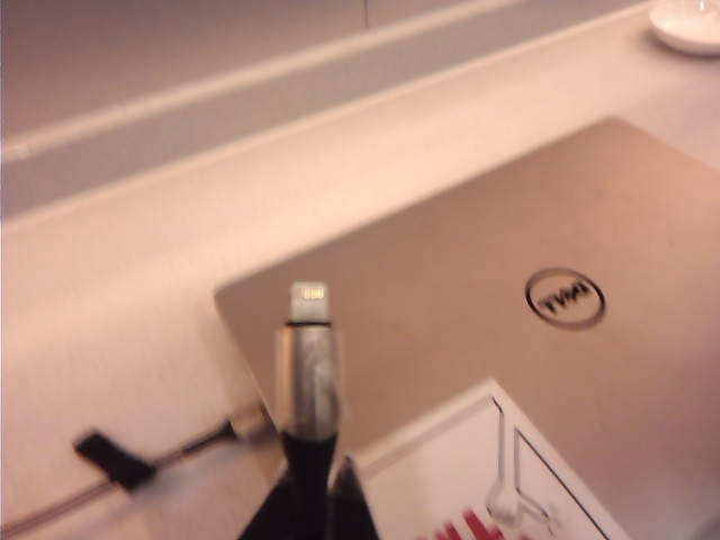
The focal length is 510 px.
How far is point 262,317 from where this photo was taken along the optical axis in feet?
0.902

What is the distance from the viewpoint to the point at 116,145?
0.378 m

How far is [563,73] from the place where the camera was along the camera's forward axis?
478mm

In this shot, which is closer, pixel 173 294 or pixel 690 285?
pixel 690 285

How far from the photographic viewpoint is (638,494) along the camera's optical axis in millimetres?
206

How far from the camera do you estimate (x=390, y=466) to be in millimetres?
217

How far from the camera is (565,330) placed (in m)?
0.260

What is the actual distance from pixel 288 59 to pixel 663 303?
0.325m

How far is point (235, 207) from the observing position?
37.2 cm

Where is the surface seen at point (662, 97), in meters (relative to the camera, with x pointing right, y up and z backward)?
(0.251, 0.150, -0.441)

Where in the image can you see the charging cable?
(306, 383)

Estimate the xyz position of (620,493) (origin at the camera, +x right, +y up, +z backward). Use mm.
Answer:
(101, -89, -206)

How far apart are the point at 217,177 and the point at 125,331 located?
14.8 cm

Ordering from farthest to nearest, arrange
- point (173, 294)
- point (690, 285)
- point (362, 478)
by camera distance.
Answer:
point (173, 294) > point (690, 285) > point (362, 478)

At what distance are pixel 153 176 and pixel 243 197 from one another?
3.22 inches

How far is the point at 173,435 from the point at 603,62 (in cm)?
48.5

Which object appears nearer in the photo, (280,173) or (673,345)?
(673,345)

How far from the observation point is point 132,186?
39.5cm
